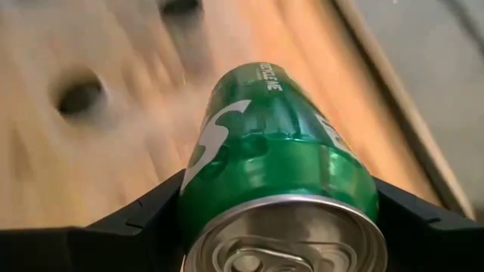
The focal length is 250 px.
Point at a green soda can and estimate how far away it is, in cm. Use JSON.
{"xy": [277, 202], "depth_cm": 6.3}
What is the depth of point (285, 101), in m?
0.095
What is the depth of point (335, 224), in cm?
6.9
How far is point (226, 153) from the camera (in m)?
0.076
